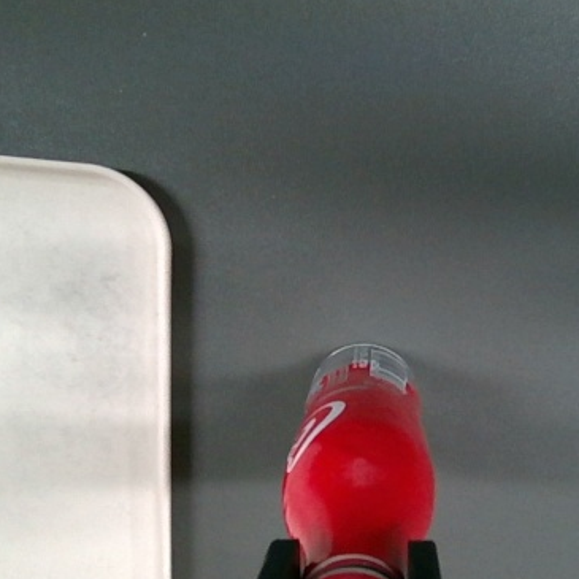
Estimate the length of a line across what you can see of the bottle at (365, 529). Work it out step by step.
True size ≈ 4.1 cm
Edge pixels: (285, 516), (424, 539)
Size in pixels = √((424 − 285)² + (539 − 516)²) = 141 px
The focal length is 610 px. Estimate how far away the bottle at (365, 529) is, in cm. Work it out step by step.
Distance = focal length × true size / size in pixels = 610 × 4.1 / 141 = 17.7 cm
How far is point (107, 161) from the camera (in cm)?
26.5
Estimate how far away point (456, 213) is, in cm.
28.0
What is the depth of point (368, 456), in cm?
18.3
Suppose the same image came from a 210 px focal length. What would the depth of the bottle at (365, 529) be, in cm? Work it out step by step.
Distance = focal length × true size / size in pixels = 210 × 4.1 / 141 = 6.1 cm
